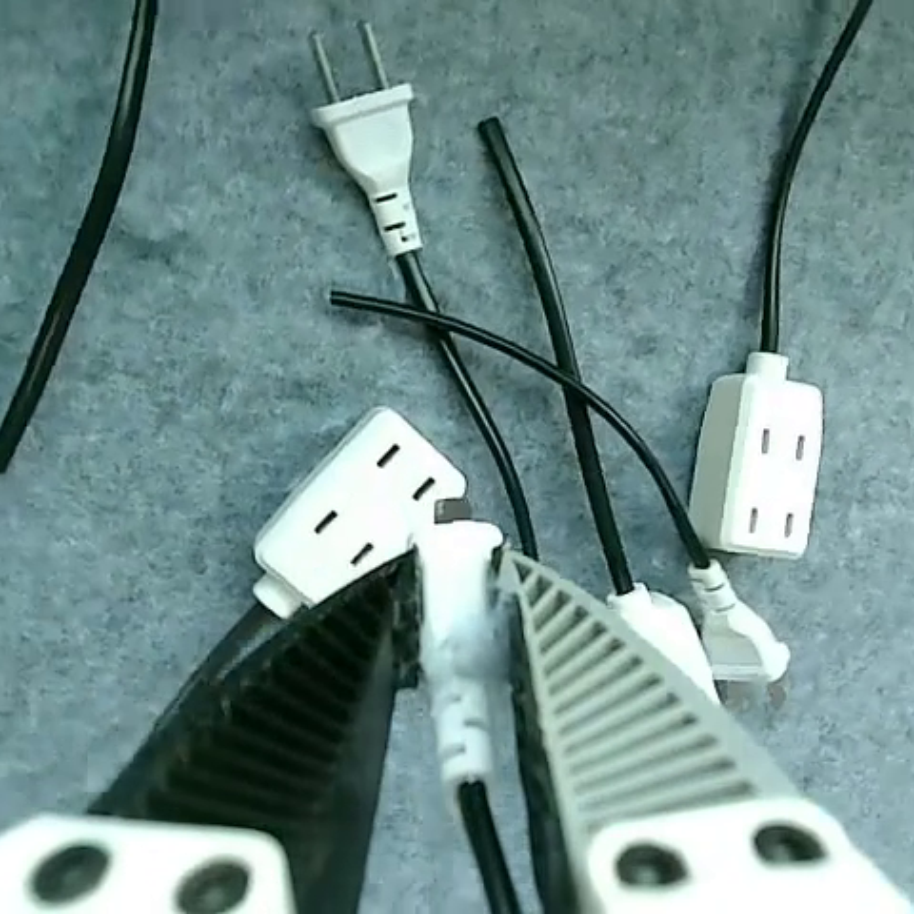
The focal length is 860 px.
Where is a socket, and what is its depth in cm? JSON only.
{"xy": [355, 499], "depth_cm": 20.8}
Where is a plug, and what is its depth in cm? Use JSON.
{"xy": [456, 619], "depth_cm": 12.5}
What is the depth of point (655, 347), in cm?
24.7
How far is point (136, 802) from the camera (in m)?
0.080
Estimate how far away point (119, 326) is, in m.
0.206
